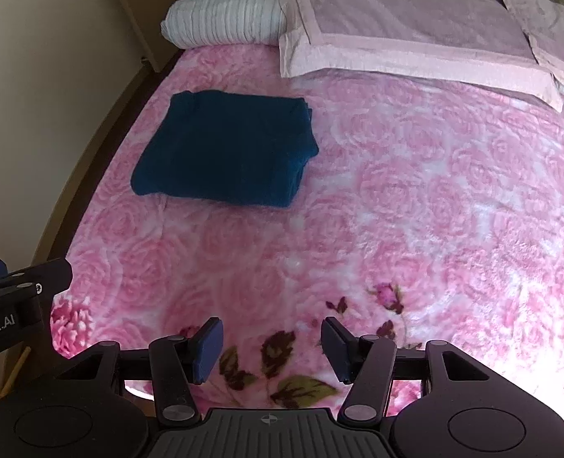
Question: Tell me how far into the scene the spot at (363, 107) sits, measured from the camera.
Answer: 60.1 cm

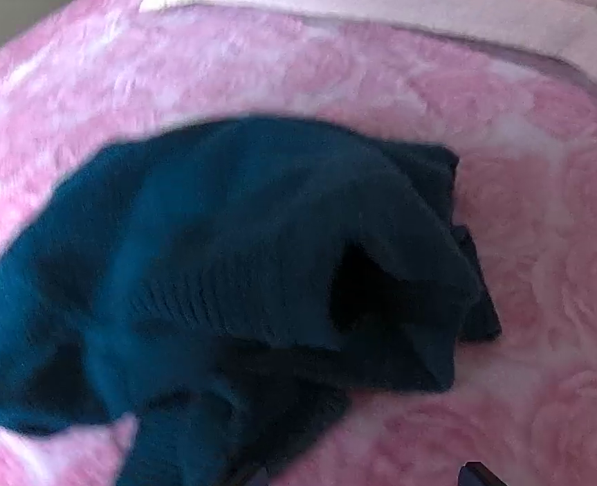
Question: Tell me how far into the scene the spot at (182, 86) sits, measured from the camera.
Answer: 65.7 cm

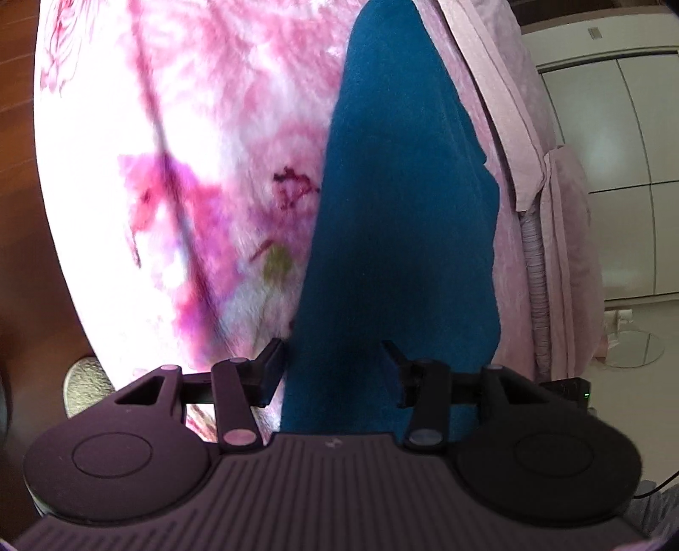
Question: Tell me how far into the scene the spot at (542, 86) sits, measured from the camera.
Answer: 62.6 cm

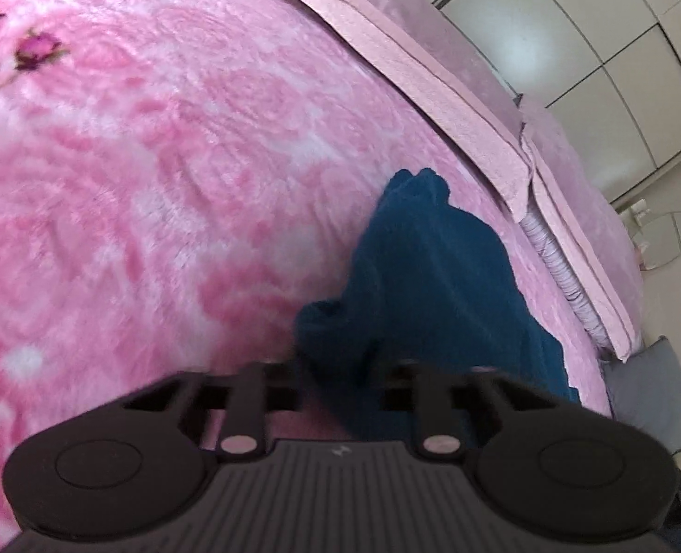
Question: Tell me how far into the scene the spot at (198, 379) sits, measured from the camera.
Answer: 8.8 cm

